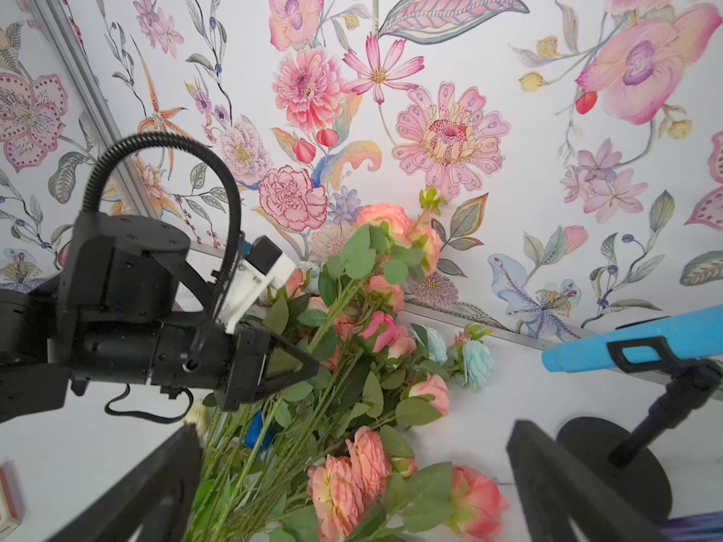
| measured depth of the mic at pixel [671, 335] | 264 millimeters |
